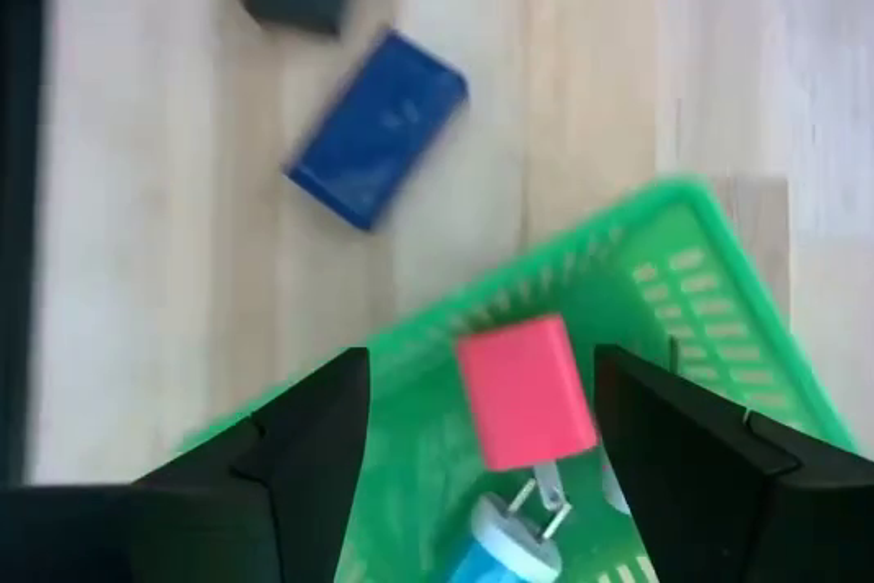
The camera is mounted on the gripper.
Q: Please check if the navy box's width goes beyond 2 centimetres. Reply YES or NO.
A: YES
Q: If you stretched a string from the green basket seen at (691, 305) straight to the light blue plug seen at (504, 542), how long would it be in centimetres? Roughly is fine.
A: roughly 9 centimetres
Q: Can u tell how long the navy box is
Give it in centimetres. Roughly is fine.
A: roughly 6 centimetres
Q: which of the navy box and the red block does the camera see from farther away
A: the navy box
